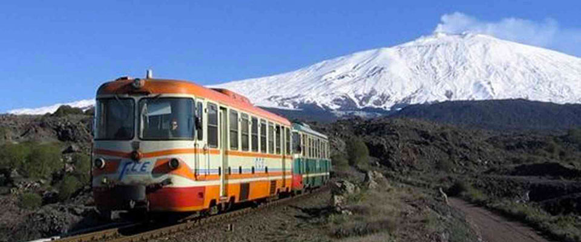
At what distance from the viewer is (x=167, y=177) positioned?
15.4 meters

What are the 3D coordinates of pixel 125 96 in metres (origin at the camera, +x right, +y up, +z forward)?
(-3.13, 0.46, 16.00)

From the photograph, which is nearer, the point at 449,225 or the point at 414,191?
the point at 449,225

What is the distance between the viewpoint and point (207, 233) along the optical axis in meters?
16.8

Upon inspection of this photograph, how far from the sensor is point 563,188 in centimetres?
5753

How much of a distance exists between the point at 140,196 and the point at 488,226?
20.8 m

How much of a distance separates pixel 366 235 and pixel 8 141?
6703cm

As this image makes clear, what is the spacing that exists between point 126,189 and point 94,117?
177 cm

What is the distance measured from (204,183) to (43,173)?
161 feet

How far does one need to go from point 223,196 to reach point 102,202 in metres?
2.93

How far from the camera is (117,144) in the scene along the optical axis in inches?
618

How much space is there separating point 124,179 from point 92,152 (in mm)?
1140

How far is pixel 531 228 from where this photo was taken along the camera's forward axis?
33531mm

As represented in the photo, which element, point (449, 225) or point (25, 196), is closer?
point (449, 225)

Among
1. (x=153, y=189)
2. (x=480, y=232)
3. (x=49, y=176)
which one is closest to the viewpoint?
(x=153, y=189)

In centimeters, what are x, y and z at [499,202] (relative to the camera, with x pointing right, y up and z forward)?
(1128, -442, 4550)

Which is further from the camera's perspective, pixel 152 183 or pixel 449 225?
pixel 449 225

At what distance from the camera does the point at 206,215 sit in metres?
18.7

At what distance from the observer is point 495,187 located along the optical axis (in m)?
62.7

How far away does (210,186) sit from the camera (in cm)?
1675

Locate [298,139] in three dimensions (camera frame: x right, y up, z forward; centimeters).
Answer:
(26, -63, 2878)

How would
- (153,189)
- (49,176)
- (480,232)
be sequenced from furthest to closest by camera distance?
(49,176), (480,232), (153,189)

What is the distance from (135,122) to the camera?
15789mm
